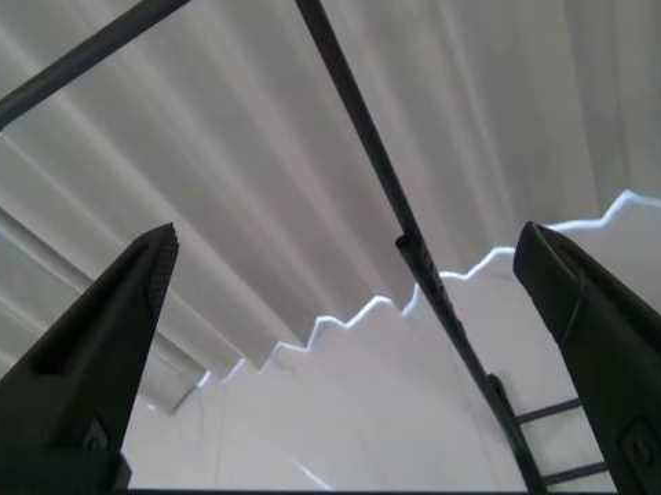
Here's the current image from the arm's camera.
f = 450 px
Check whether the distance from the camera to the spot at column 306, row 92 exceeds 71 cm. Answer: Yep.
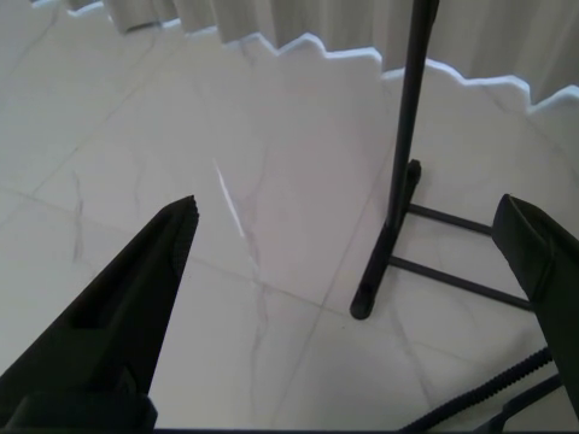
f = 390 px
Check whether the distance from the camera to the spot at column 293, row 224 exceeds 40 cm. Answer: Yep.
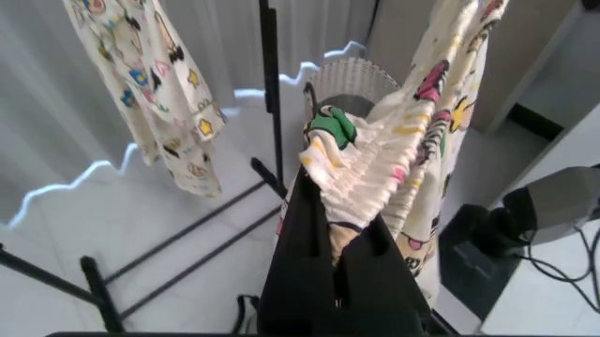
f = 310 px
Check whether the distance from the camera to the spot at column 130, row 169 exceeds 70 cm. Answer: Yep.
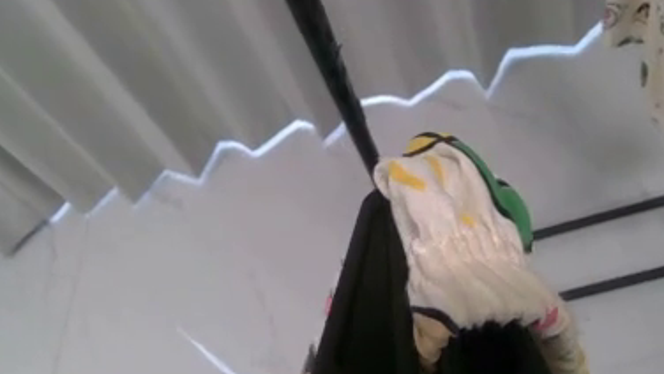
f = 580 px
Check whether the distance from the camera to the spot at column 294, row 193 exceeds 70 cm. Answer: Yep.
